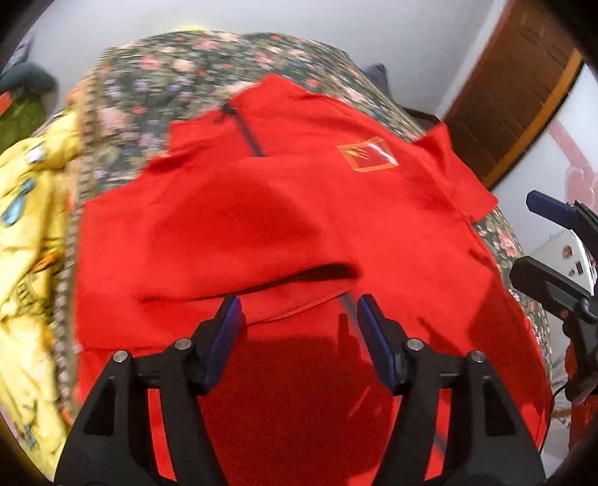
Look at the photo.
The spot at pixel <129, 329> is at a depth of 6 inches.
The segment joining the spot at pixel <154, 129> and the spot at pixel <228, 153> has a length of 8 inches.
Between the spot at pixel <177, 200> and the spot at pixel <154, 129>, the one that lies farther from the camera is the spot at pixel <154, 129>.
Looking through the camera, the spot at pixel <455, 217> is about 8 inches away.
